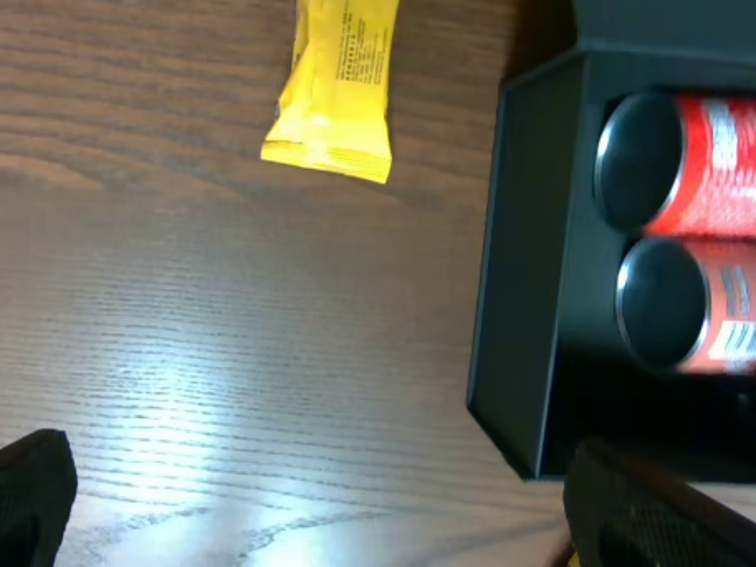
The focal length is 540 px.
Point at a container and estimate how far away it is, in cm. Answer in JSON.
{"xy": [718, 167], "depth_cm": 23.8}
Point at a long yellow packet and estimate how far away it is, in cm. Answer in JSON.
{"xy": [330, 136], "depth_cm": 26.3}
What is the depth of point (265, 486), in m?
0.314
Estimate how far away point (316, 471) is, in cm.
31.4
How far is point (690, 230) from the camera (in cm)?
26.2
